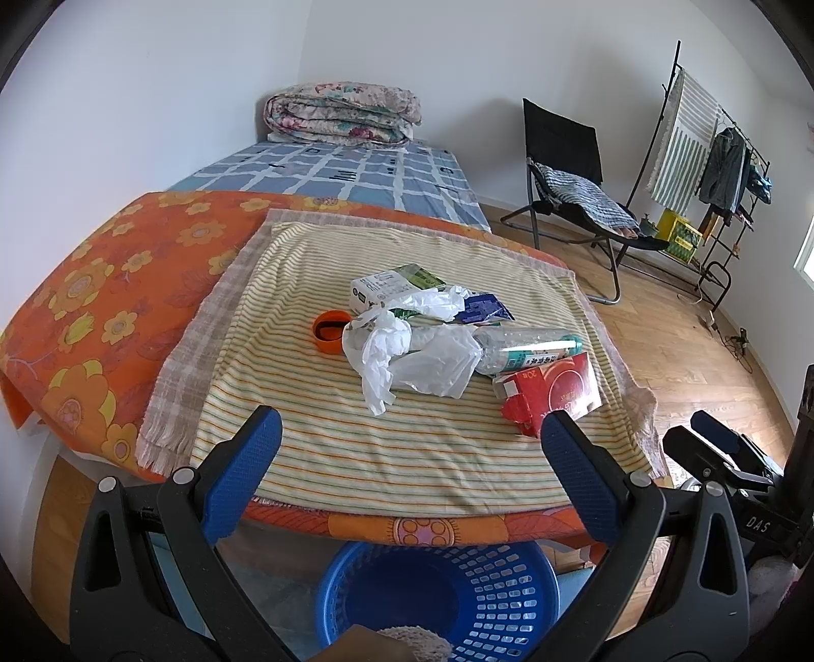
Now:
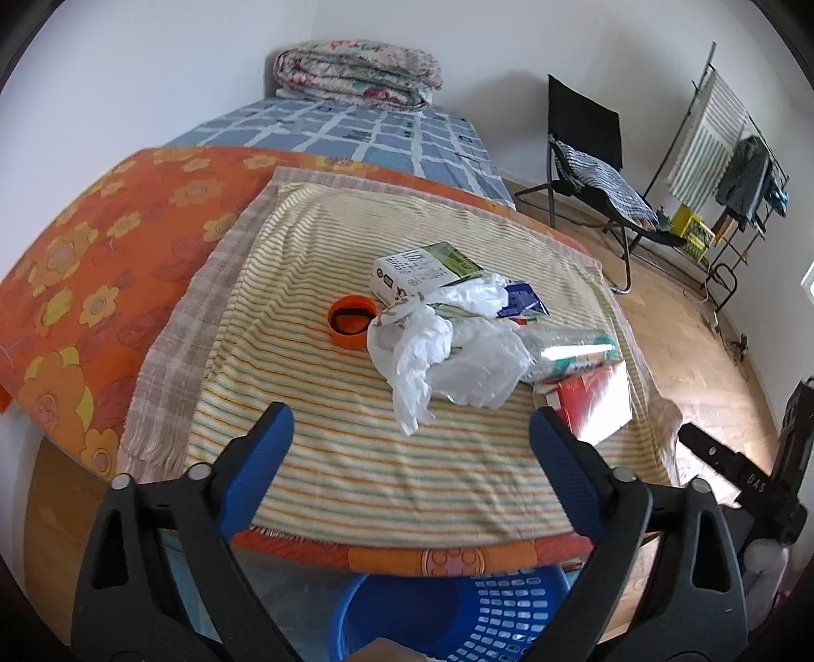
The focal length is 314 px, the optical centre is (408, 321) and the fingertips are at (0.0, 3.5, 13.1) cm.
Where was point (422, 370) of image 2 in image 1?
[384, 361]
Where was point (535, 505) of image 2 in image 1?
[503, 484]
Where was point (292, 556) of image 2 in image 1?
[280, 521]
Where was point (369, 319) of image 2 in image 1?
[344, 325]
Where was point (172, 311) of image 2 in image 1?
[185, 330]
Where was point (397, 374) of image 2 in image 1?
[363, 364]
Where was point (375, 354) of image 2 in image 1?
[349, 353]
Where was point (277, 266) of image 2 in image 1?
[271, 291]
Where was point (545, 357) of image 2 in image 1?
[499, 350]
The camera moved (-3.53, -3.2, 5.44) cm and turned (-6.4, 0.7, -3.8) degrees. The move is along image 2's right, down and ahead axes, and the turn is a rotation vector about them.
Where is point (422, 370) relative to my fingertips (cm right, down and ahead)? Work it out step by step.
Same point in image 1: (384, 361)
Lens distortion: small
Corrected for the turn = (384, 361) rotated by (6.4, -0.7, 3.8) degrees = (379, 324)
Shift in y = 324 − 370 = -46 px
Pixels from centre = 324 − 321 = 3 px
Depth = (focal length × move down − pixels from centre × move ahead) / shift = (314 × (-3.2) − 3 × 5.44) / (-46) = (-1004.8 − 16.32) / (-46) = -1021.12 / (-46) = 22.2 cm
Right of the camera = (x − centre x) × depth / focal length = (422 − 408) × 22.2 / 314 = 1.0 cm
Down from the camera = (y − centre y) × depth / focal length = (370 − 321) × 22.2 / 314 = 3.5 cm
From the fingertips = (right, down, depth) − fingertips = (1.0, 3.5, 22.2) − (0.0, 3.5, 13.1) = (1.0, 0.0, 9.1) cm
Between the fingers? no
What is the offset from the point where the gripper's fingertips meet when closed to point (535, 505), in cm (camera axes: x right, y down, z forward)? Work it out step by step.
Same point in image 1: (503, 484)
Lens distortion: too large to triangulate
Estimated depth ≈ 22.7 cm
Right of the camera ≈ 11.3 cm
Down from the camera ≈ 16.4 cm
From the fingertips = (right, down, depth) − fingertips = (11.3, 16.4, 22.7) − (0.0, 3.5, 13.1) = (11.3, 12.9, 9.6) cm
Between the fingers? no
